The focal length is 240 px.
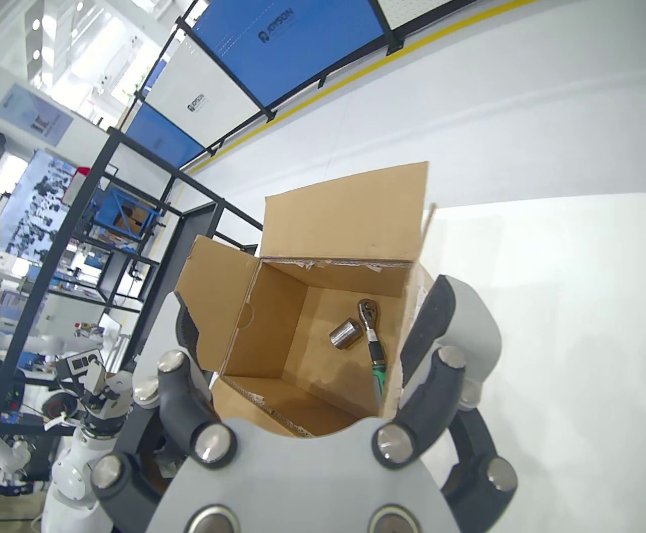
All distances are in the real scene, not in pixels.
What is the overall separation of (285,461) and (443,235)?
442 mm

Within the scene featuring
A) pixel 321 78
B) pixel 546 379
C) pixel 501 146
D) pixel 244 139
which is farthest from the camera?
pixel 244 139

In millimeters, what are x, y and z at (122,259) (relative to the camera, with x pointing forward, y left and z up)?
(1472, 1191, 48)

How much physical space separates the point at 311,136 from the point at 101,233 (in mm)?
2802

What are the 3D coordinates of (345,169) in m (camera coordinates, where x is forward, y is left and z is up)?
(1.631, -0.198, 0.651)

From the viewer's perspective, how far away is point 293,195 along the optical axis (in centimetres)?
42.7

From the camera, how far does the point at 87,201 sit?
0.589 m

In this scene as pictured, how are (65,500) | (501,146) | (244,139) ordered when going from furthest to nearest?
(244,139)
(501,146)
(65,500)

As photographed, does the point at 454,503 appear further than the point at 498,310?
No

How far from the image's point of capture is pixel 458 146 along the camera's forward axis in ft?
3.852

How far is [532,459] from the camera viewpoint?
0.264m

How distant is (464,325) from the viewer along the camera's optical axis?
77 mm

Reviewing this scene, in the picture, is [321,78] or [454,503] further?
[321,78]

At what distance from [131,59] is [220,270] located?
446.3cm

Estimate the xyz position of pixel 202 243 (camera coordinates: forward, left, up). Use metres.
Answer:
(0.438, 0.205, 0.041)

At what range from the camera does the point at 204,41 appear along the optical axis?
6.646 feet

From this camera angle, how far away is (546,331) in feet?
0.970

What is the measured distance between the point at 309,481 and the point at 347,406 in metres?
0.423

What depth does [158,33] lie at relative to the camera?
283.5 centimetres

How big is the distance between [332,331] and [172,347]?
1.336ft

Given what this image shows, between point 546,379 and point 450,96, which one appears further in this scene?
point 450,96

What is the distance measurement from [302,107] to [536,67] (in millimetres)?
1914

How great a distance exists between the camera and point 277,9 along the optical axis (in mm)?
1716
